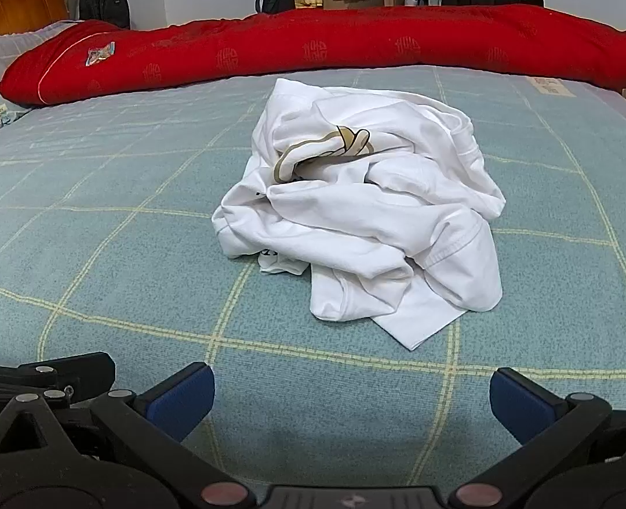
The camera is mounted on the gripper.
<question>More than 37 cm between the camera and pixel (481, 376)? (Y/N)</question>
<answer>N.</answer>
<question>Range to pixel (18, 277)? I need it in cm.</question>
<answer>35.9 cm.</answer>
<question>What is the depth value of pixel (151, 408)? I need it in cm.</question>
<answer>9.7 cm.</answer>
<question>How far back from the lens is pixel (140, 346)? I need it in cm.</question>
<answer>29.0 cm.</answer>
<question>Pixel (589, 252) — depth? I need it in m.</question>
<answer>0.313 m.</answer>
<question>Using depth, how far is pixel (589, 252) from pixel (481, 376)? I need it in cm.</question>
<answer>16.7 cm.</answer>
